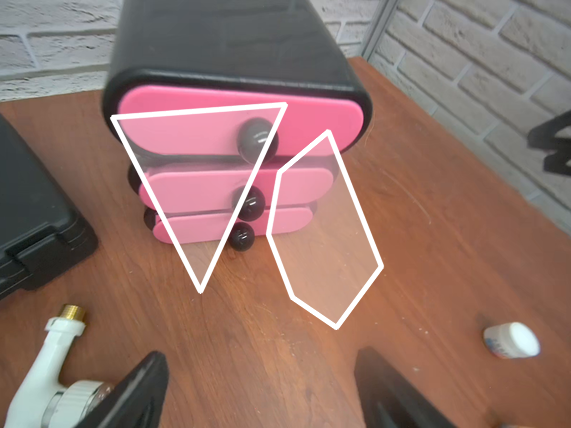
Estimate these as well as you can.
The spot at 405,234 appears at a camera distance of 367 millimetres.
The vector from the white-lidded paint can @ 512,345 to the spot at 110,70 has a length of 442 millimetres.
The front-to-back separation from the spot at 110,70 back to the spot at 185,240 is 120 millimetres.
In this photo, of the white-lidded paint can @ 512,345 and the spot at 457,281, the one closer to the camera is the white-lidded paint can @ 512,345.
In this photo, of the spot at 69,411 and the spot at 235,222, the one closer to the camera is the spot at 69,411.
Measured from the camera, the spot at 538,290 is 377 millimetres away.
